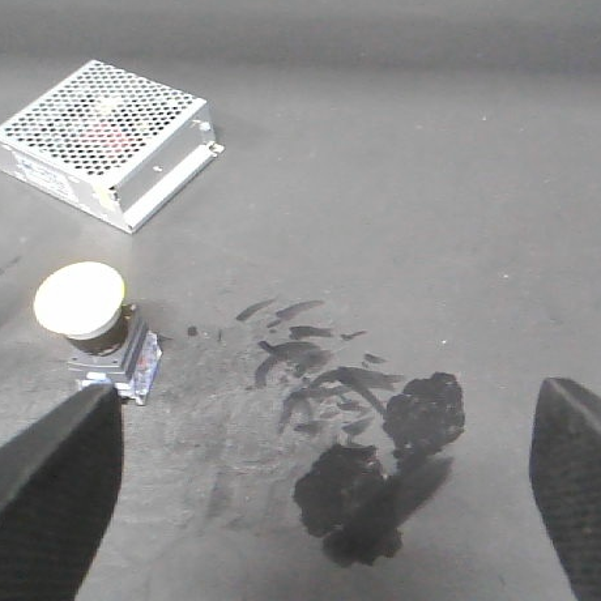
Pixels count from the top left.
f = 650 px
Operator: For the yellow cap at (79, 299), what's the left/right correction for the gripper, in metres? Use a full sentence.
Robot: The side offset from the fingertips to the yellow cap at (79, 299) works out to 0.112 m left.
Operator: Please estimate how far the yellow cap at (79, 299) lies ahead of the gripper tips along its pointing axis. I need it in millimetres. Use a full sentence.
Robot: Ignoring sideways offset, the yellow cap at (79, 299) is ahead of the fingertips along the approach axis by 171 mm.
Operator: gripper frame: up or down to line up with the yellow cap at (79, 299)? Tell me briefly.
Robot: You'd move down.
